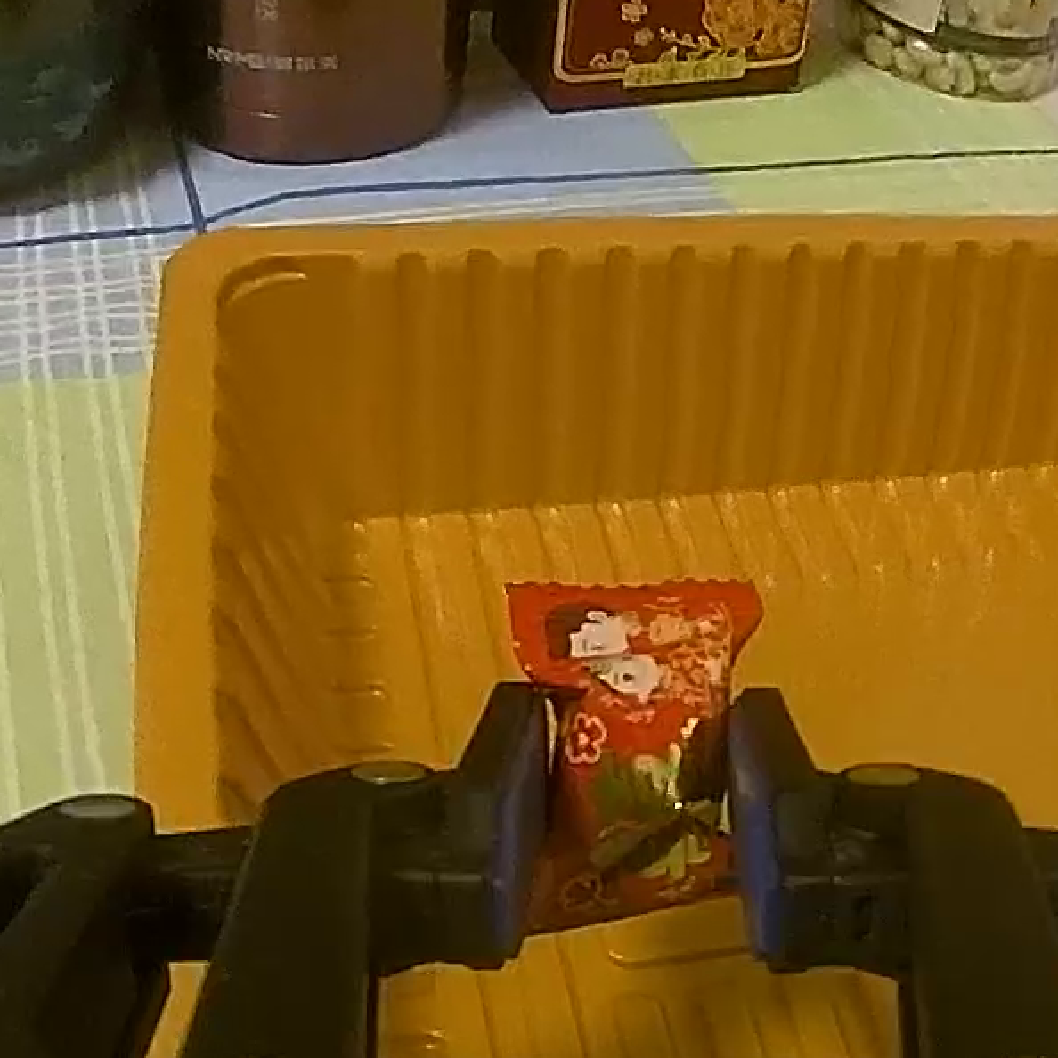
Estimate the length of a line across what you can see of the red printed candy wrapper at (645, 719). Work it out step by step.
Physical size ~ 3.8 cm
Opposite edges: (631, 584), (665, 908)
Size in the image = sqrt((665 - 631)**2 + (908 - 584)**2) = 326 px
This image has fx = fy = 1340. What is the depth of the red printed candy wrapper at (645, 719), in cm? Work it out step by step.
Distance = focal length * physical size / size in the image = 1340 * 3.8 / 326 = 15.6 cm
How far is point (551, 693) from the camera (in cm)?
14.7
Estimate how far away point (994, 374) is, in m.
0.332
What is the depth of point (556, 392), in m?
0.302
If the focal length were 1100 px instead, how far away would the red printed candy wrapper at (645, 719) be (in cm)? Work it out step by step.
Distance = focal length * physical size / size in the image = 1100 * 3.8 / 326 = 12.8 cm
